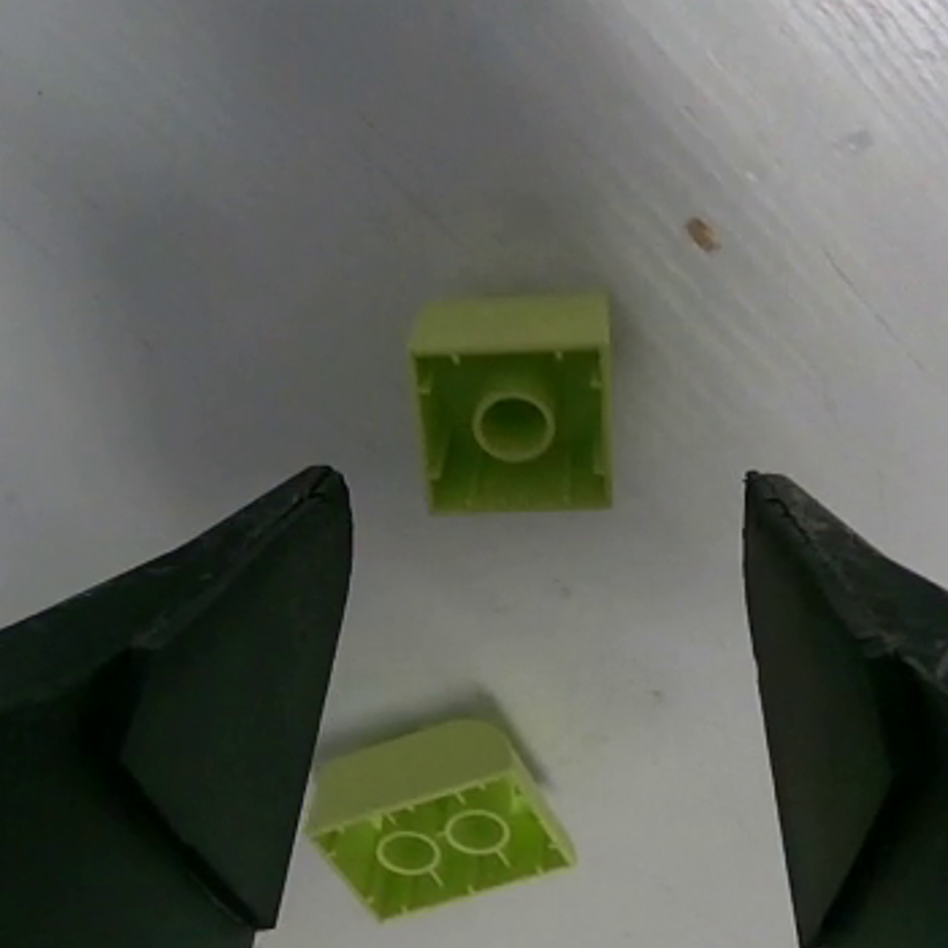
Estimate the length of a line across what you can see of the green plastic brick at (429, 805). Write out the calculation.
Physical size ≈ 3.6 cm
Edges: (409, 737), (456, 898)
Size in pixels = √((456 - 409)² + (898 - 737)²) = 168 px
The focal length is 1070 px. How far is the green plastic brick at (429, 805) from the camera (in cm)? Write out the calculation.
Distance = focal length × physical size / size in pixels = 1070 × 3.6 / 168 = 22.9 cm
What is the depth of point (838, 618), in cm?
9.2
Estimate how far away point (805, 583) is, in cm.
10.4
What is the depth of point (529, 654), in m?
0.223
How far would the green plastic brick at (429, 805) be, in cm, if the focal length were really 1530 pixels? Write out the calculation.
Distance = focal length × physical size / size in pixels = 1530 × 3.6 / 168 = 32.8 cm
